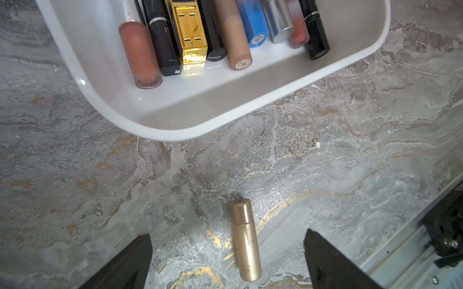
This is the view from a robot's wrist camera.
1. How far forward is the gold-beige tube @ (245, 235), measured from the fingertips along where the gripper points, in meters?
0.032
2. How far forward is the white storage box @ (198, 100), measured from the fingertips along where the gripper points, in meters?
0.098
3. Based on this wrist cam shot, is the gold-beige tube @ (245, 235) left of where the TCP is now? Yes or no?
No.
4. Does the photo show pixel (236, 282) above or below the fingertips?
Below.
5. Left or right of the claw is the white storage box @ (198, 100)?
left
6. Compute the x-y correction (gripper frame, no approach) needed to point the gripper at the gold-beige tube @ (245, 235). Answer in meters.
0.016 right and 0.041 down
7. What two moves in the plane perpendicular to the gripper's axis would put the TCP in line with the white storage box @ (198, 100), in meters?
0.028 left and 0.055 up
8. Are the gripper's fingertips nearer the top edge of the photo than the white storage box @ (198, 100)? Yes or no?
No.
